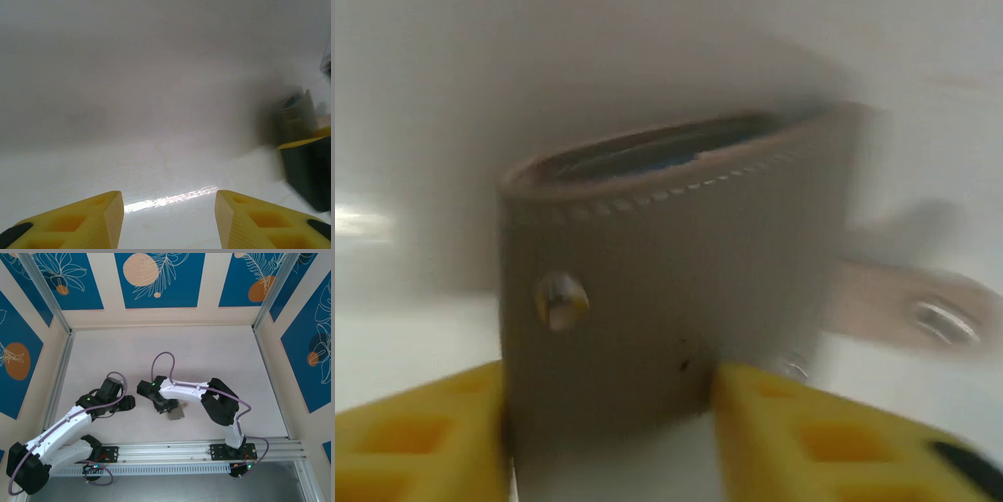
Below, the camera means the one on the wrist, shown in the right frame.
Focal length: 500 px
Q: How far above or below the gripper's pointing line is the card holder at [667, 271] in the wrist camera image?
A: 2.6 centimetres up
